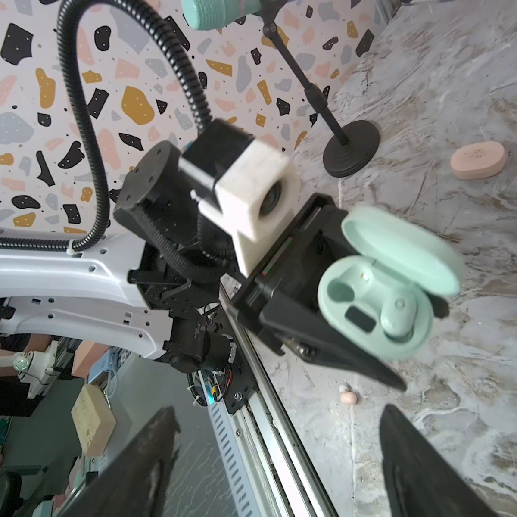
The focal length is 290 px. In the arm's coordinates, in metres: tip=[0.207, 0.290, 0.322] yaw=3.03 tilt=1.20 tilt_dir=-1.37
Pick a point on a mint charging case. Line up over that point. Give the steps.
Mint charging case: at (405, 259)
Spot straight below the gripper: (463, 458)
Offset right in the image ≈ 0.045 m, after correcting for the viewing angle (in raw pixels, the point is left of the landing spot)
Offset up in the image ≈ 0.065 m
Image right, in the arm's axes = (cos(yaw), sin(yaw)) = (cos(3.03), sin(3.03)) = (-0.994, 0.111)
Image up, in the arm's axes = (-sin(yaw), cos(yaw)) = (-0.111, -0.994)
Move = offset right × image right + offset up × image up = 0.045 × (-0.994, 0.111) + 0.065 × (-0.111, -0.994) = (-0.052, -0.060) m
Target = tip + move = (0.207, 0.290) + (-0.052, -0.060) = (0.155, 0.230) m
Distance to move = √((-0.052)² + (-0.060)²) = 0.079 m
Lined up before moving (within 0.02 m)? 0.079 ≥ 0.02, so no
